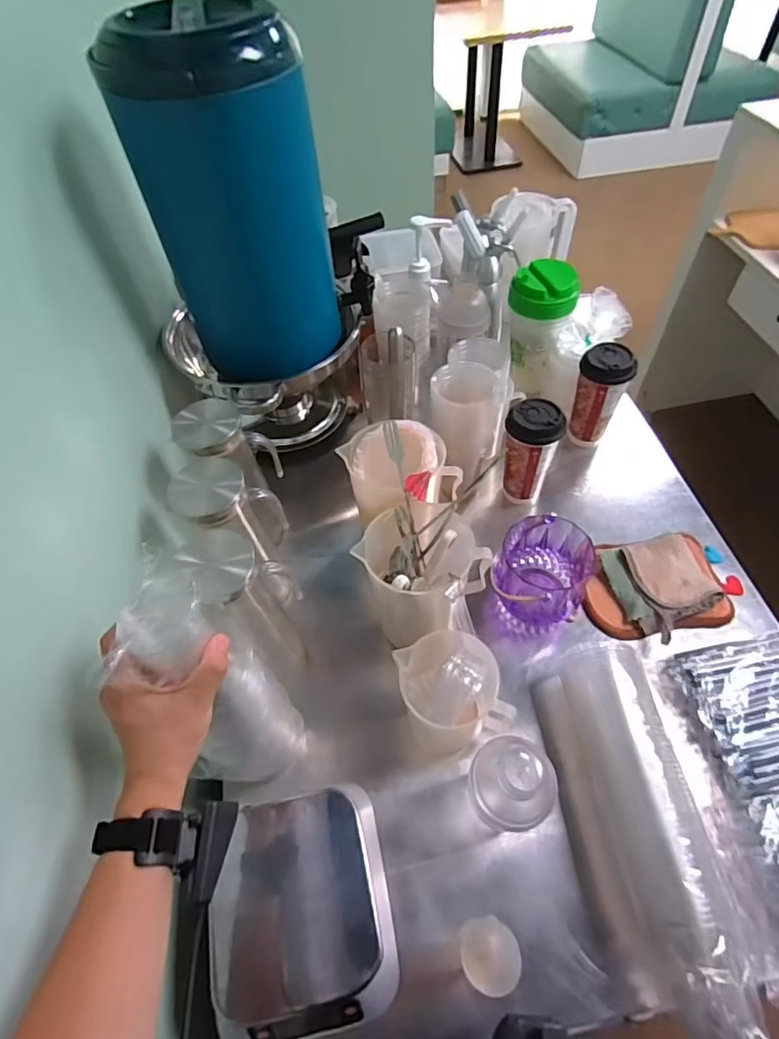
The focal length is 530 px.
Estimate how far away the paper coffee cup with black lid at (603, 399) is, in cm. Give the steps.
Opposite edges: (621, 344), (570, 438)
True size ≈ 18.6 cm
Apparent size = √((621 - 570)² + (438 - 344)²) = 107 px
Distance = focal length × true size / apparent size = 530 × 18.6 / 107 = 92.1 cm
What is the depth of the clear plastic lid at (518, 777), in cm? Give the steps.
Opposite edges: (512, 734), (512, 832)
True size ≈ 9.8 cm
Apparent size = 832 - 734 = 98 px
Distance = focal length × true size / apparent size = 530 × 9.8 / 98 = 53.0 cm
